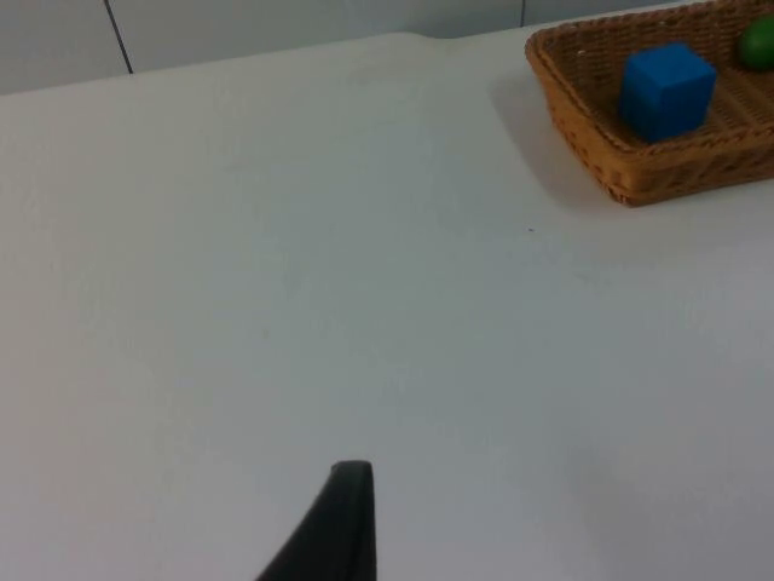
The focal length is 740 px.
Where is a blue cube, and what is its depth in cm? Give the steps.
Position in the image: (665, 88)
Endpoints: (621, 92), (712, 92)
Size in the image = 712 - 621 = 91 px
Actual size ≈ 6.9 cm
Distance = focal length * actual size / size in the image = 740 * 6.9 / 91 = 56.1 cm
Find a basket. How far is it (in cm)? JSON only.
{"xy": [629, 170], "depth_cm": 52.3}
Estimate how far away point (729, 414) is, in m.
0.450
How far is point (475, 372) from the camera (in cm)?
47.8
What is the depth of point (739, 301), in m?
0.508
